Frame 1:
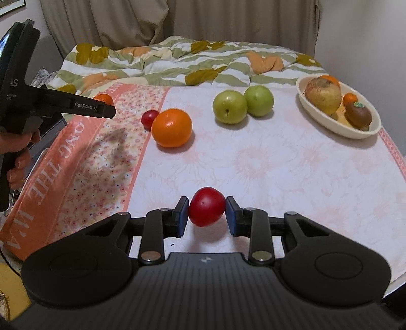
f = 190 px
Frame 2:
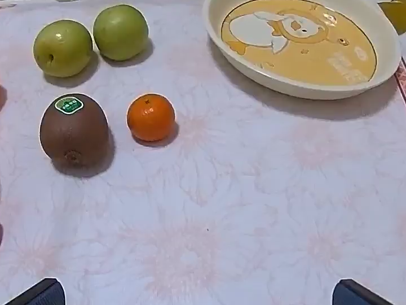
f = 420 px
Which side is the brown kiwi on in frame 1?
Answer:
right
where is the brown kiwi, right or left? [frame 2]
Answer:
left
